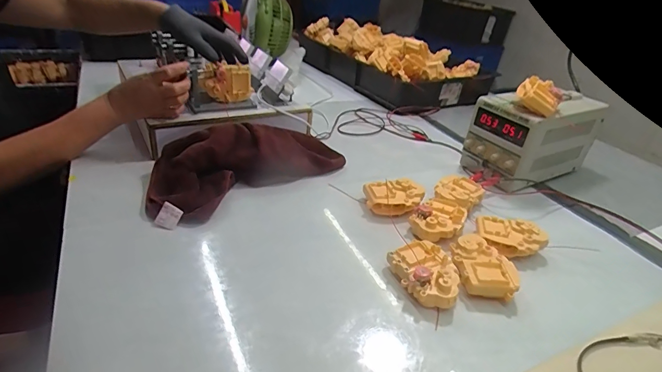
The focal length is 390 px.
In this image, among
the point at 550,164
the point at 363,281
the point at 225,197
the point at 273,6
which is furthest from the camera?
the point at 273,6

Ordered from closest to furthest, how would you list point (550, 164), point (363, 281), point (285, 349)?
point (285, 349) < point (363, 281) < point (550, 164)

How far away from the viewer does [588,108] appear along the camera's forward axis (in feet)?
2.390

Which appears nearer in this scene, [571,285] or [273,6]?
[571,285]

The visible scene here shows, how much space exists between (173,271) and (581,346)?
492mm

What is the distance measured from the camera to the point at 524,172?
2.357ft

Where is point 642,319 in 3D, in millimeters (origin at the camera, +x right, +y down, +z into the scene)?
(386, 166, 482)

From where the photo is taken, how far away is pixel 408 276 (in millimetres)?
477

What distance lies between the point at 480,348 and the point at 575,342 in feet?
0.380

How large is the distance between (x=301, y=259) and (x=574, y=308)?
0.355 metres

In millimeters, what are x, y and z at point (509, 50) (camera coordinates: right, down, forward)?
(1149, -871, 2499)

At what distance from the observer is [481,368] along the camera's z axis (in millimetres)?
409

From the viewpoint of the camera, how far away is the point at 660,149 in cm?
210.1

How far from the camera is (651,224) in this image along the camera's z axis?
0.696 metres

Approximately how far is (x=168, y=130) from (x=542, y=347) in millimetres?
632

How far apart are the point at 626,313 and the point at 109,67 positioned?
129.5cm

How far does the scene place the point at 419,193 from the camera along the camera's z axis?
25.22 inches

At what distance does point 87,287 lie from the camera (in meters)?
0.464

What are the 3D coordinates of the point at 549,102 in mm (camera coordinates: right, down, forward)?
(372, -142, 661)

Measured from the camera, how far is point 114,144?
70.0 cm

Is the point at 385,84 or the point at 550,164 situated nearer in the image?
the point at 550,164

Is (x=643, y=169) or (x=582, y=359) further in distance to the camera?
(x=643, y=169)

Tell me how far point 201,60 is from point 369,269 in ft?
1.658
